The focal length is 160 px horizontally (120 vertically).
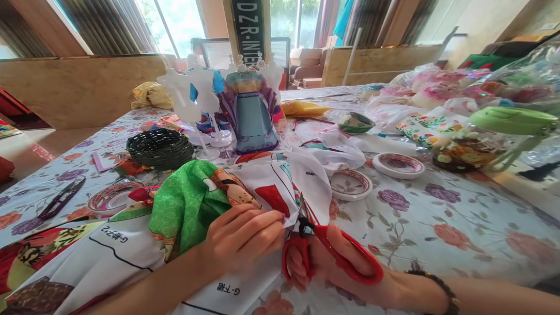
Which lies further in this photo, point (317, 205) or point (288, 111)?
point (288, 111)

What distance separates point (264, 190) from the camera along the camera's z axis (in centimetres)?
23.5

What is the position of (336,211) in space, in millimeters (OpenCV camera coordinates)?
(93, 120, 281)

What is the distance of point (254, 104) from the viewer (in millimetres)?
328

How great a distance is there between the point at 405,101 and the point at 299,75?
3376 millimetres

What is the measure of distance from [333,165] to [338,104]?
2.033ft

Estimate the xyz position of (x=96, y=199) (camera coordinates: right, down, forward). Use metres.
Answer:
(-0.336, 0.102, 0.284)

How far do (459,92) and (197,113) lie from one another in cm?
75.2

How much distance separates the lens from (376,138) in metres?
0.448

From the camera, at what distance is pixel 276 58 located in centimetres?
284.9

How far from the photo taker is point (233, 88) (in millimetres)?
307

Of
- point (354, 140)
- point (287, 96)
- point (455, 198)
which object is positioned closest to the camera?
point (455, 198)

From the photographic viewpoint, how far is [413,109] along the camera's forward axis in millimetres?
517

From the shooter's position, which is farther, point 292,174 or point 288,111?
point 288,111

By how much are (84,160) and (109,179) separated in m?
0.159

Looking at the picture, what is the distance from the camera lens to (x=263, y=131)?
383 millimetres

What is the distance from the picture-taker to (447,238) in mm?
246

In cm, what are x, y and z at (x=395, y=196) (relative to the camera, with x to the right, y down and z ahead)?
(20.8, 9.3, 31.1)

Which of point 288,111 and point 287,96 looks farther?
point 287,96

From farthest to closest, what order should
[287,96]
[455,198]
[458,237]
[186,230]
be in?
[287,96] > [455,198] > [458,237] > [186,230]

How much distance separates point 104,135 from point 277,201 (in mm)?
697

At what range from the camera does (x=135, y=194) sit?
227 mm

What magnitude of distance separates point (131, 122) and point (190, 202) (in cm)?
68.7
